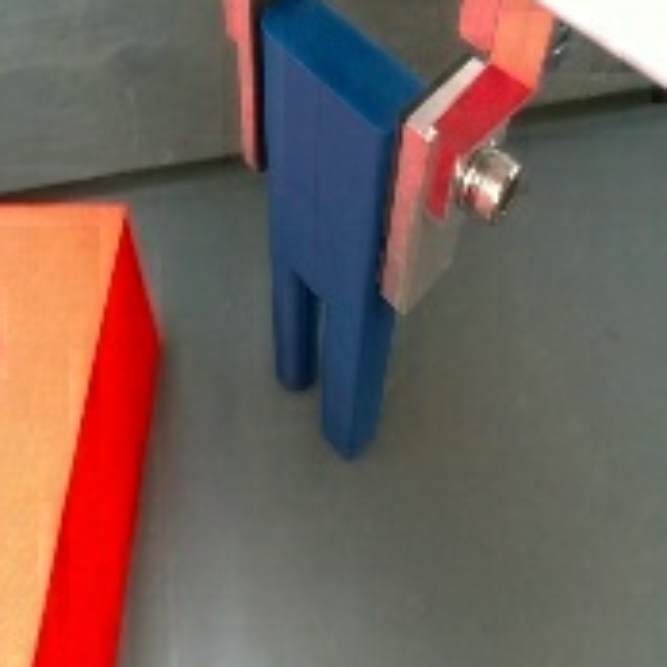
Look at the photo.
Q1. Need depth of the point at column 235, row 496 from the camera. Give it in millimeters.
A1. ~186 mm

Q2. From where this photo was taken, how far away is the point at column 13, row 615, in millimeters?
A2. ~118 mm

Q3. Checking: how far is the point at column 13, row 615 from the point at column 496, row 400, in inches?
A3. ~5.9 in

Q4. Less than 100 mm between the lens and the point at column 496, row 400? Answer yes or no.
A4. No

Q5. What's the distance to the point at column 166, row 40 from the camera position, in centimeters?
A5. ~23.4 cm

